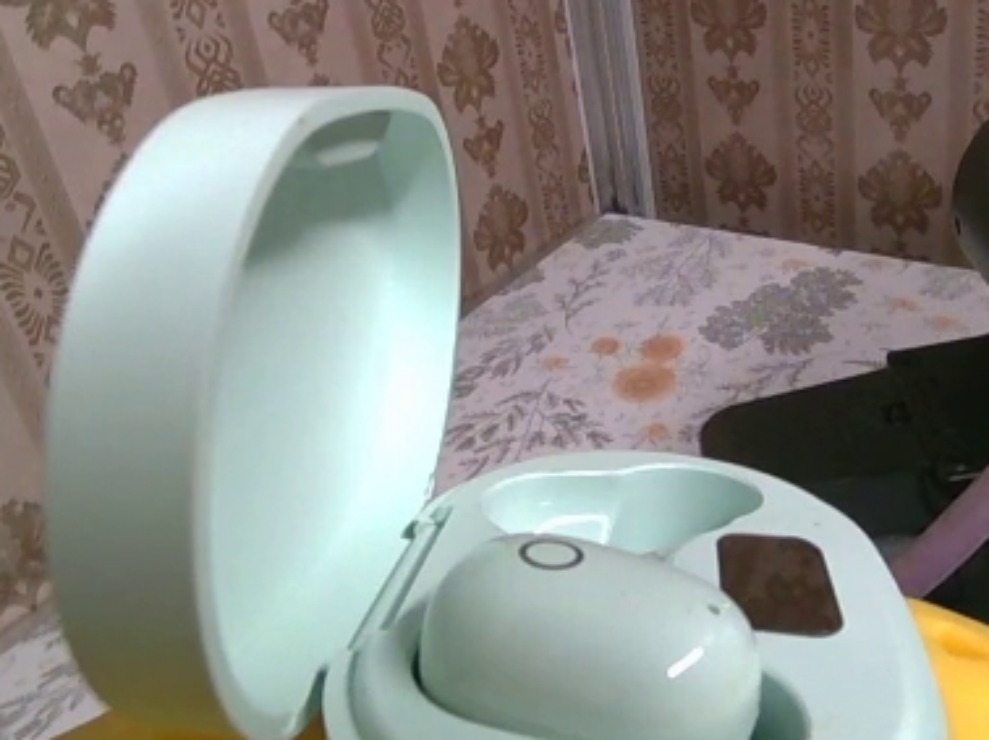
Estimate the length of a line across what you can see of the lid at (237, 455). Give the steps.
Real span ≈ 4.0 cm
Edge pixels: (187, 727), (305, 90)
Apparent span = √((305 − 187)² + (727 − 90)²) = 648 px
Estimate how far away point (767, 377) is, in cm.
63.7
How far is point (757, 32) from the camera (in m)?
0.804
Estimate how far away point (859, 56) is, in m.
0.765
